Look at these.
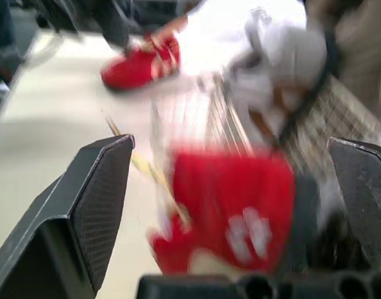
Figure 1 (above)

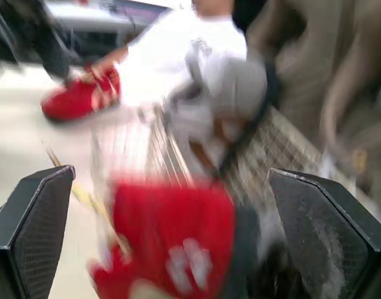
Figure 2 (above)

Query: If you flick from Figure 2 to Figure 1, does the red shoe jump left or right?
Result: right
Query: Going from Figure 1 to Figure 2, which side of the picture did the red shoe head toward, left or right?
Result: left
